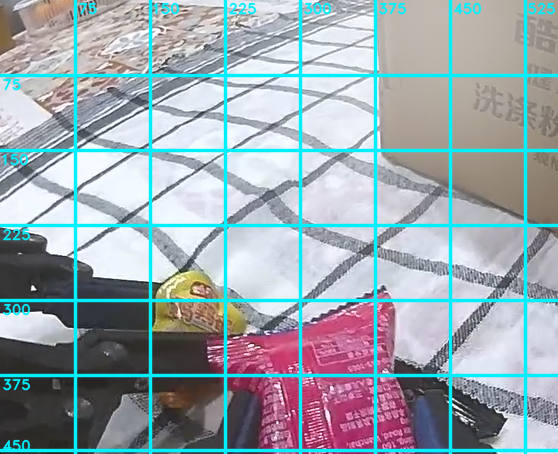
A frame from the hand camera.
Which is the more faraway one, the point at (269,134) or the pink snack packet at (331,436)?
the point at (269,134)

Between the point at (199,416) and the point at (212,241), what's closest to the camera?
the point at (199,416)

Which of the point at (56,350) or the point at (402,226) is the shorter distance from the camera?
the point at (56,350)

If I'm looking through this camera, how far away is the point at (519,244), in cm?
18.4cm

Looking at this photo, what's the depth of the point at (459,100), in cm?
18.5cm

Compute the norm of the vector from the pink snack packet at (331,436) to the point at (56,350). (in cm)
7.2cm

